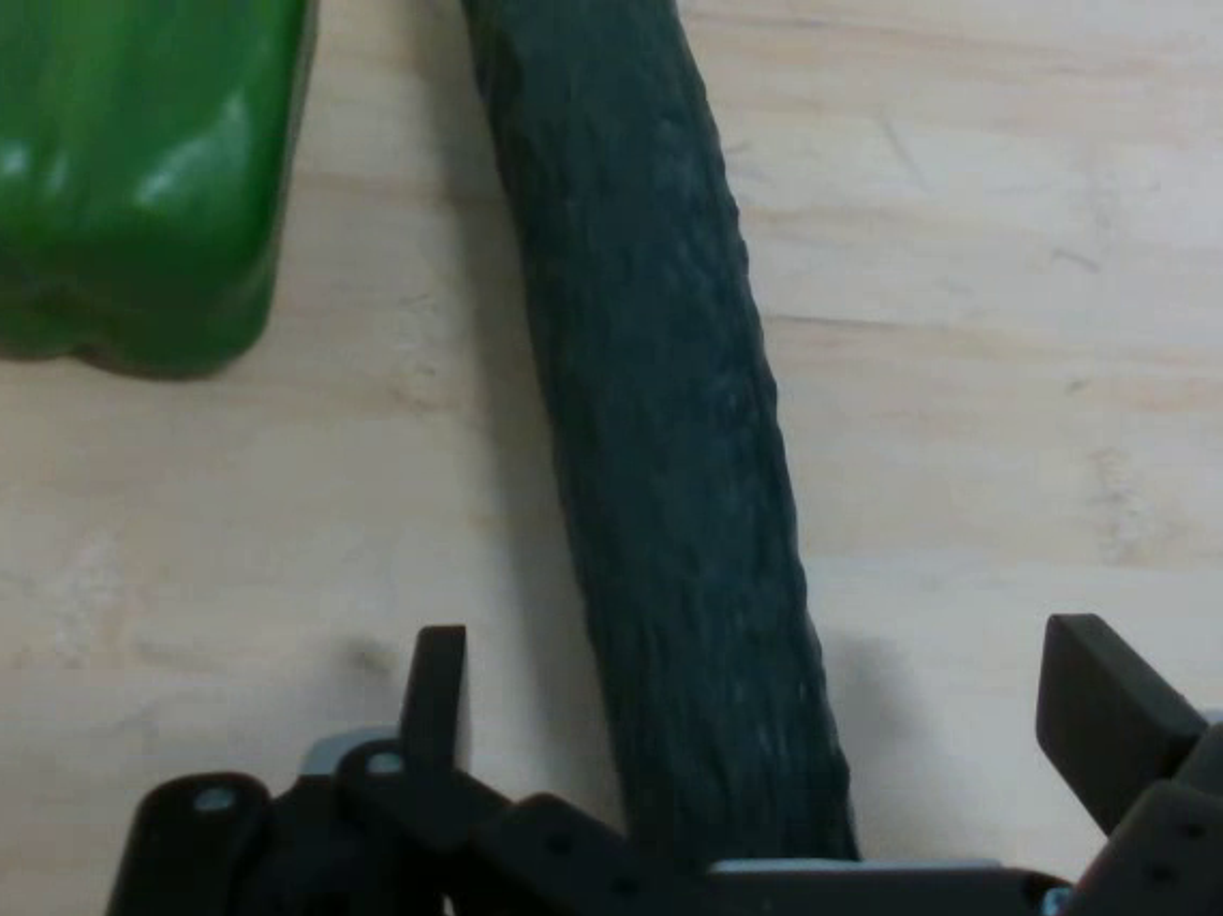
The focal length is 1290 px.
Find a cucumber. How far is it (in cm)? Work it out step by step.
Pixel: (649, 342)
Edge pixels: (553, 449), (774, 406)
Size in the image = √((774 − 553)² + (449 − 406)²) = 225 px
Actual size ≈ 3.3 cm
Distance = focal length × actual size / size in the image = 1290 × 3.3 / 225 = 18.9 cm
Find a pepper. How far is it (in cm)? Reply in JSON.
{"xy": [86, 155], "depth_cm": 17.3}
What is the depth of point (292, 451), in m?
0.204
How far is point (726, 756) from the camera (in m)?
0.170
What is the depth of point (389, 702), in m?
0.192
